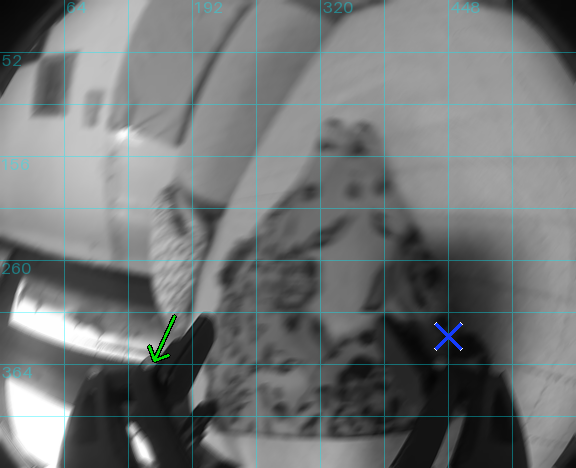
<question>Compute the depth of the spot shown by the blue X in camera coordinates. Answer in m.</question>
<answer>Approx. 0.088 meters</answer>
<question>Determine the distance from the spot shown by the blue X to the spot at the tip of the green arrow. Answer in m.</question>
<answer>Approx. 0.140 meters</answer>
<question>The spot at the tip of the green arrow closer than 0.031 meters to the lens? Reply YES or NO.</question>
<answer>NO</answer>
